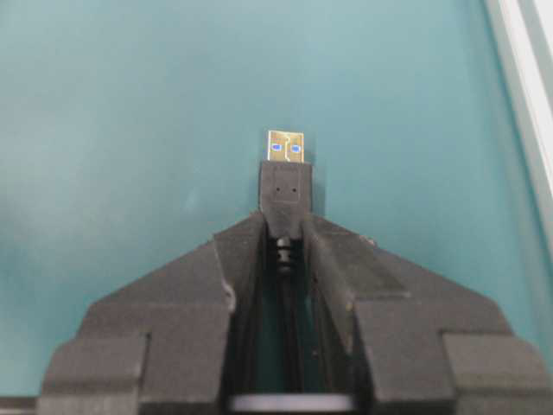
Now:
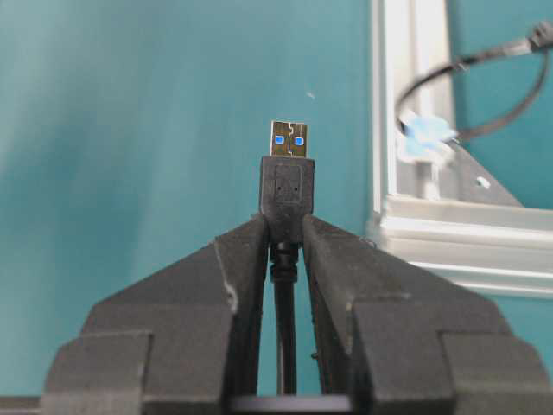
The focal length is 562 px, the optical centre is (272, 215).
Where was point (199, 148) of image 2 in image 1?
out of view
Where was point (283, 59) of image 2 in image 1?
out of view
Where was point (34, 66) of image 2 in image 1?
out of view
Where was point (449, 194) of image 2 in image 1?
out of view
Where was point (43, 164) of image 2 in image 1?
out of view
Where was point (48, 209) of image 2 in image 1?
out of view
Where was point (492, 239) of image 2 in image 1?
out of view
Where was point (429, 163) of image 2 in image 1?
out of view
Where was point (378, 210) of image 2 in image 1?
out of view
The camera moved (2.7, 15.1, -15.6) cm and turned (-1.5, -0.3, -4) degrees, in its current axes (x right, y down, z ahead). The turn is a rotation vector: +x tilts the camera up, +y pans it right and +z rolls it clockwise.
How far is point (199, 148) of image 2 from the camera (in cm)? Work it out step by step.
Match in image 1: out of view, so can't triangulate
Estimated depth ~ 26.2 cm
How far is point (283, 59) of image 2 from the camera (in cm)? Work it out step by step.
Match in image 1: out of view, so can't triangulate
Estimated depth ~ 28.7 cm
